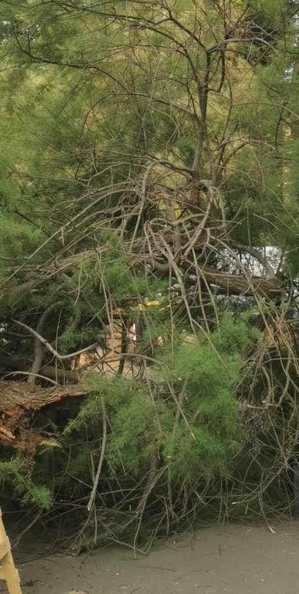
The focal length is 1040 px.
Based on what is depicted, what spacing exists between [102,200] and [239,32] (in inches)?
59.3

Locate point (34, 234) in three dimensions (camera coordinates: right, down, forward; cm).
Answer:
(-72, -39, 650)

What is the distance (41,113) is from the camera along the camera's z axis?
7623mm

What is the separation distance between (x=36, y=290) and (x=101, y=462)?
136 cm

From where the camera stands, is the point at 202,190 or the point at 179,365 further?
the point at 202,190

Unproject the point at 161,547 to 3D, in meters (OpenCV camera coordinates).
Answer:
(0.08, 1.62, 6.77)

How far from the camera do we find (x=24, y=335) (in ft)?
22.4

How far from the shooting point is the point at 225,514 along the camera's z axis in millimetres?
7112

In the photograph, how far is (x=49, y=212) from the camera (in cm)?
701

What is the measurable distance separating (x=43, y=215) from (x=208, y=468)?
2194mm

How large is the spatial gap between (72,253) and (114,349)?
0.69 m

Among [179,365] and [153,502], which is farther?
[153,502]

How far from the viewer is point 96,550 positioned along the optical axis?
22.1 ft

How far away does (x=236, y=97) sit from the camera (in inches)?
288

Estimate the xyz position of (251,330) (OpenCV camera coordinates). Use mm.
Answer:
(606, 200, 6152)

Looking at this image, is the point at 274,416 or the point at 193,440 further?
the point at 274,416

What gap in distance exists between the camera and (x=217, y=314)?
20.4 feet

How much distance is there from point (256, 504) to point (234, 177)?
2.29 meters

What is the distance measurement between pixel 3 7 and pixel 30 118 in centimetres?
81

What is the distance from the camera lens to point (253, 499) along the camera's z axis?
23.5ft

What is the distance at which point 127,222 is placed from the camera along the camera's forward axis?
6.66 metres
